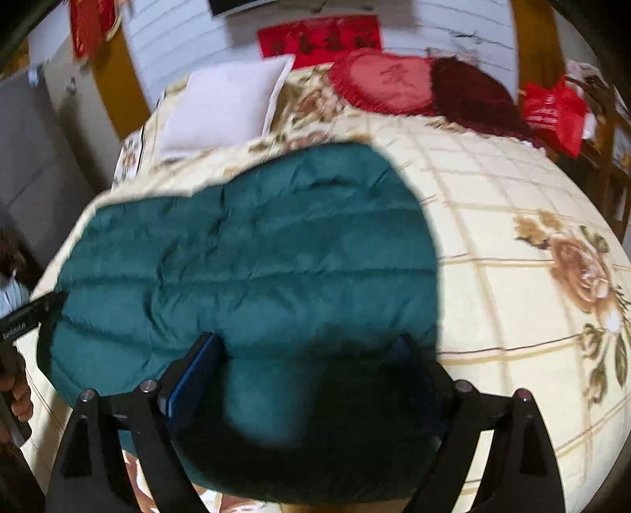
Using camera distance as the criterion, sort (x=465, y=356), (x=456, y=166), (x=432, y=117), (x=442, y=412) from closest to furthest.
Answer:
(x=442, y=412) → (x=465, y=356) → (x=456, y=166) → (x=432, y=117)

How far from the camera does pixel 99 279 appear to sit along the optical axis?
143 mm

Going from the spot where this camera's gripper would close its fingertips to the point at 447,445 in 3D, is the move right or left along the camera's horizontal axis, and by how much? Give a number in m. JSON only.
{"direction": "right", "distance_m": 0.037}

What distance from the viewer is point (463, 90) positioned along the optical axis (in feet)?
1.79

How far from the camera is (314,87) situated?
693mm

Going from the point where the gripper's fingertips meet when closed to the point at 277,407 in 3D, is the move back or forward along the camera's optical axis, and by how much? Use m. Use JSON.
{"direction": "back", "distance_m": 0.040}

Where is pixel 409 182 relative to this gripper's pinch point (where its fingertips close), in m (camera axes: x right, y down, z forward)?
(0.150, -0.159, 0.180)

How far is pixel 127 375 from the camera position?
4.02 inches

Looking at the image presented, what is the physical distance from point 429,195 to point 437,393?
0.28 meters

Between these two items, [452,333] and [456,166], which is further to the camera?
[456,166]

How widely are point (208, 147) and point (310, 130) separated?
306 millimetres

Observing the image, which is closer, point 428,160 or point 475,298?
point 475,298

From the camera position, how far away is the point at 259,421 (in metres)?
0.09

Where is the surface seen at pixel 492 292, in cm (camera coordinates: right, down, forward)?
(17.0, 2.3, 16.9)

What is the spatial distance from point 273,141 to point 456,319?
1.726ft

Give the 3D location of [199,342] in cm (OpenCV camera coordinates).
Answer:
(-4.6, 3.3, 9.4)

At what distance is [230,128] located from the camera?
565 millimetres

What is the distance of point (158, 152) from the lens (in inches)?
24.73

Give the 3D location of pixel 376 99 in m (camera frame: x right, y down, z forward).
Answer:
(0.246, -0.575, 0.656)

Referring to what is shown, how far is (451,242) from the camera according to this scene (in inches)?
8.67

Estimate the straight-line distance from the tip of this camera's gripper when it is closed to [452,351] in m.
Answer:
0.11

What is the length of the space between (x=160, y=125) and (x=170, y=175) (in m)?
0.39

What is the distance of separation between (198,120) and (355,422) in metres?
0.77

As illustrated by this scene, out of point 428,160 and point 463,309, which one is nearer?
point 463,309

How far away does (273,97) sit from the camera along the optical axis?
1.891 ft

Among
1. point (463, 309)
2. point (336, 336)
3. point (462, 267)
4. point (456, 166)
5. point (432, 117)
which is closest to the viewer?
point (336, 336)

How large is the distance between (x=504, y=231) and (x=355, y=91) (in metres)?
0.74
